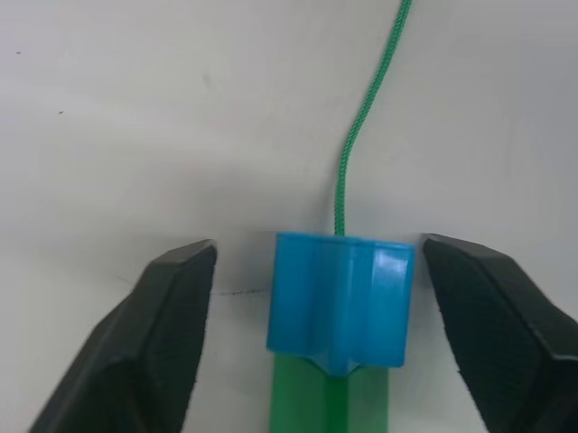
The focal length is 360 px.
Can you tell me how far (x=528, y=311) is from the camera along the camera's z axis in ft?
0.205

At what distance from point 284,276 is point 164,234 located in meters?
0.047

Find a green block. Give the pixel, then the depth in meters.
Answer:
(330, 397), 0.082 meters

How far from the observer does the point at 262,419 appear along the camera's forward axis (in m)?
0.094

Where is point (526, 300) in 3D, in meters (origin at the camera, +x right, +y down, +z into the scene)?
(0.043, 0.016, 0.065)

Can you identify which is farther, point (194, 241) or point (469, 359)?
point (194, 241)

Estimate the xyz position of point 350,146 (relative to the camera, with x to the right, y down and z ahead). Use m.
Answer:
(0.018, -0.021, 0.109)

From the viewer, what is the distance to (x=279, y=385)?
0.311 feet

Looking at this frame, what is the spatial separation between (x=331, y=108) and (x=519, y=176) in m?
0.060

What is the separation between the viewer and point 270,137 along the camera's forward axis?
11.2 cm

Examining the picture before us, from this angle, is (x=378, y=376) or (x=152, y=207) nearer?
(x=378, y=376)

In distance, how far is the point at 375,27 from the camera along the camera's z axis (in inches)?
4.41

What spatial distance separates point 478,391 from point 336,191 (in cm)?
6.2

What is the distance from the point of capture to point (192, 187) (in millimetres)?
112

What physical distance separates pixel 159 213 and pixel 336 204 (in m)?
0.055

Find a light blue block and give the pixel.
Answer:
(341, 297)

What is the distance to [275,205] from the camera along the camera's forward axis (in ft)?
0.361

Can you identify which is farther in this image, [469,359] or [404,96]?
[404,96]

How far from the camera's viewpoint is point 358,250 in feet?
0.253
